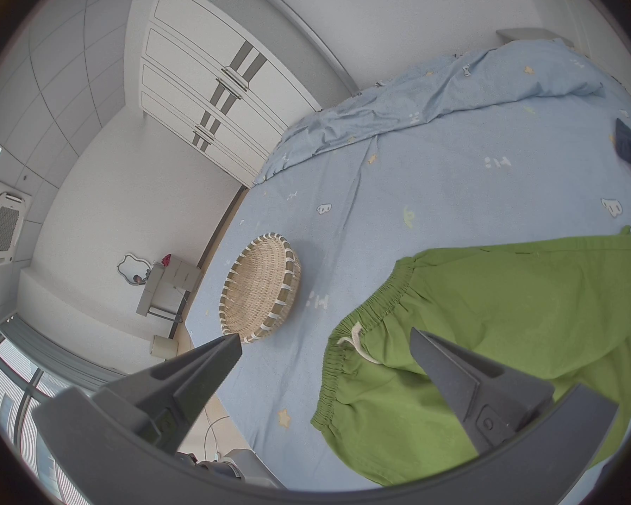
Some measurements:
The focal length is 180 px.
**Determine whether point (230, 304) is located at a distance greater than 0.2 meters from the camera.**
Yes

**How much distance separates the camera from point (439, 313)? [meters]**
Maybe 0.185 meters.

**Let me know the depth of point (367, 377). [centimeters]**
It's roughly 20.2 centimeters from the lens.

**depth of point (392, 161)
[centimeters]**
Somewhere near 39.2 centimeters.

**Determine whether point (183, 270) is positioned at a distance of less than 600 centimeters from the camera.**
Yes

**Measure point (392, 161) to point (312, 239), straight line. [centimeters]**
approx 28.0 centimeters

